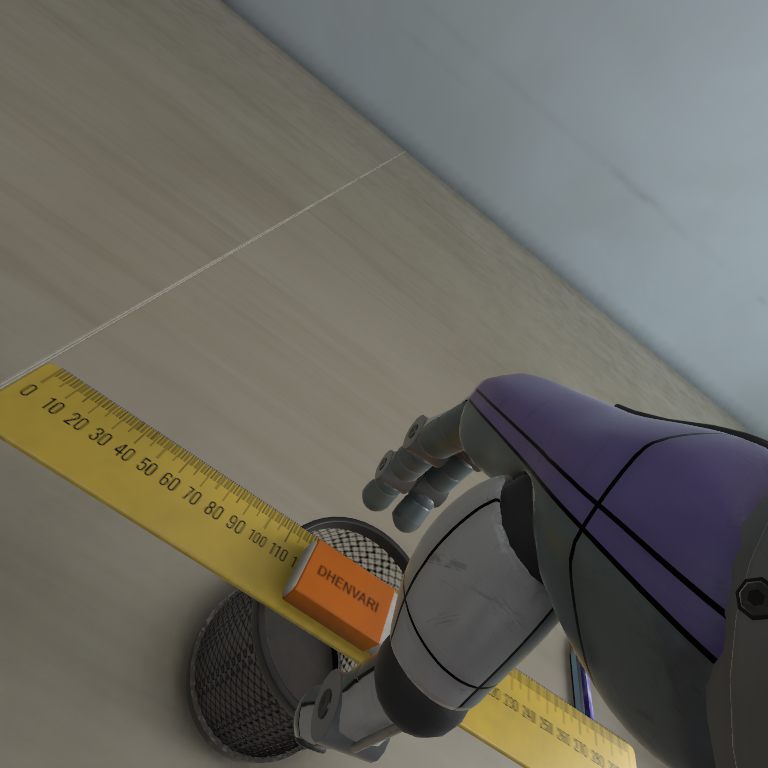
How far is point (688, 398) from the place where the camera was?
3.412 feet

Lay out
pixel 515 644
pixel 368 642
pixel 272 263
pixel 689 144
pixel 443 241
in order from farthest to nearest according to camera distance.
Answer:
pixel 689 144, pixel 443 241, pixel 272 263, pixel 368 642, pixel 515 644

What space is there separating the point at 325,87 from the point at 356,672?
3.742 ft

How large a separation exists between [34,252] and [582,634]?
40.2 centimetres

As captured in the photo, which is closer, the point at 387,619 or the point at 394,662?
the point at 394,662

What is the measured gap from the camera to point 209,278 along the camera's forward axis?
1.338 feet

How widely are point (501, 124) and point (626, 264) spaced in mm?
417

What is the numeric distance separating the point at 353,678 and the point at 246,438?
0.234 metres

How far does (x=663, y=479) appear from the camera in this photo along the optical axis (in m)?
0.062

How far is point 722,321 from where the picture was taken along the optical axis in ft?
3.412

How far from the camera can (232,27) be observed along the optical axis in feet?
2.929

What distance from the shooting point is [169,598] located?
238 mm

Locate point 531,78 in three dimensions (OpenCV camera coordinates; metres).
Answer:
(0.291, -0.603, 0.893)

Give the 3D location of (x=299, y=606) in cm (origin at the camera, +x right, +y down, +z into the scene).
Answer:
(-3.1, 8.2, 16.8)

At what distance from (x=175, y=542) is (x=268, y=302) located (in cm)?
30.5

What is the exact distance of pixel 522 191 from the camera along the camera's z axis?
100.7cm

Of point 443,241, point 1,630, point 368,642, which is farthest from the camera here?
point 443,241

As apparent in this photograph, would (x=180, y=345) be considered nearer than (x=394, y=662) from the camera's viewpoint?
No

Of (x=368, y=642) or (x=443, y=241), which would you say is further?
(x=443, y=241)

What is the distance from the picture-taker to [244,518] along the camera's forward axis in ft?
0.591

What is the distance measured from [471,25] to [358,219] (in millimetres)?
542

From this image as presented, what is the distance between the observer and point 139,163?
456 millimetres

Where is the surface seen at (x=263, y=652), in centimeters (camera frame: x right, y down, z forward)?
(-4.2, 9.3, 15.7)
